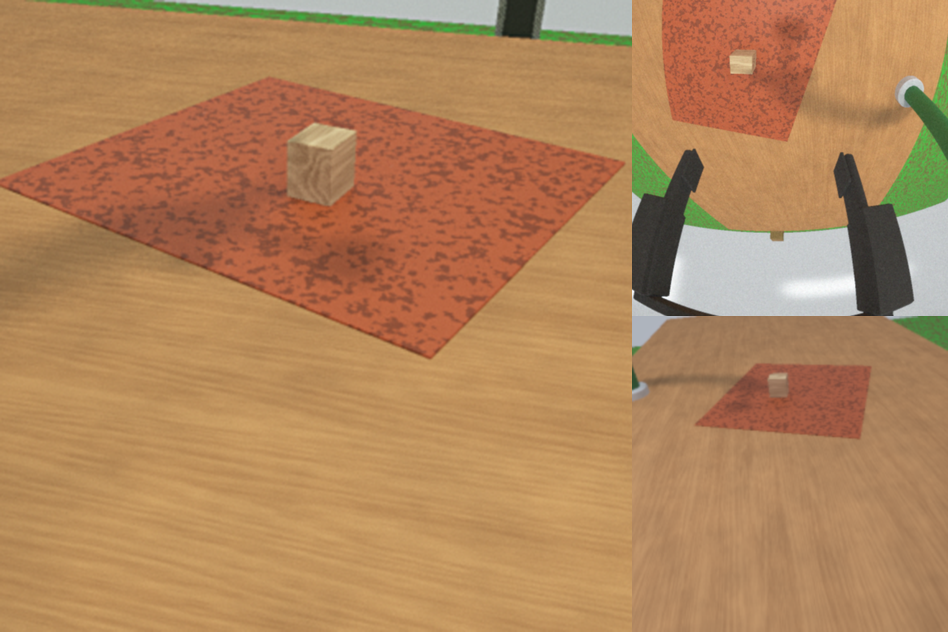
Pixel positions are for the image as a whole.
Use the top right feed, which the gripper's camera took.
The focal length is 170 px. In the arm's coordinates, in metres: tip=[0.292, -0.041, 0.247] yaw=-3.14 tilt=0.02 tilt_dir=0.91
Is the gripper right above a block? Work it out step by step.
Block: at (743, 61)
Where the gripper would land: (781, 45)
Offset right in the picture ~ -0.072 m
Offset up in the picture ~ -0.022 m
Picture right, in the arm's axes = (cos(yaw), sin(yaw)) = (cos(-3.14), sin(-3.14)) = (-1.000, -0.002)
Picture up, in the arm's axes = (-sin(yaw), cos(yaw)) = (0.002, -1.000)
Move = offset right * picture right + offset up * picture up = -0.072 * (-1.000, -0.002) + (-0.022) * (0.002, -1.000) = (0.072, 0.022) m
Goal = tip + move = (0.292, -0.041) + (0.072, 0.022) = (0.364, -0.019) m
Distance to move = sqrt(0.072**2 + 0.022**2) = 0.075 m
Lined up (within 0.02 m)? 0.075 >= 0.02, so no
